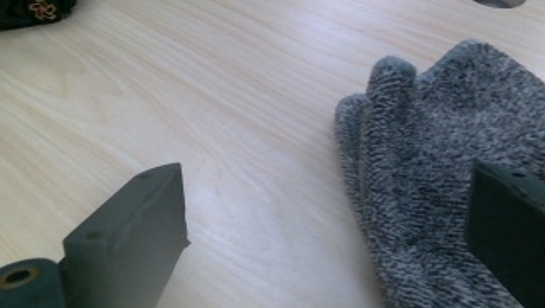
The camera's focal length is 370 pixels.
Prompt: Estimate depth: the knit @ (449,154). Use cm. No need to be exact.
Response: 15

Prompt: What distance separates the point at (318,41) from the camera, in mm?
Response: 260

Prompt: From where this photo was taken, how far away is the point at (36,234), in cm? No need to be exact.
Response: 18

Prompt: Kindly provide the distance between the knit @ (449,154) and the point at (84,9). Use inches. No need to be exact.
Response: 12

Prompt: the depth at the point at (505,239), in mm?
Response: 78

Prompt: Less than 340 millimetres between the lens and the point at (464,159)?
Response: yes

